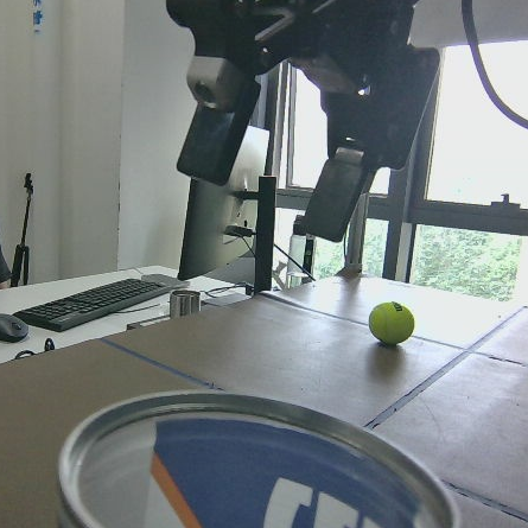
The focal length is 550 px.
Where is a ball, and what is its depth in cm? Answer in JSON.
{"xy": [390, 319], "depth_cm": 83.3}
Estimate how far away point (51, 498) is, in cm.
43.5
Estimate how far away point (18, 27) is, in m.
2.53
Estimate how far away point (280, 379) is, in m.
0.70
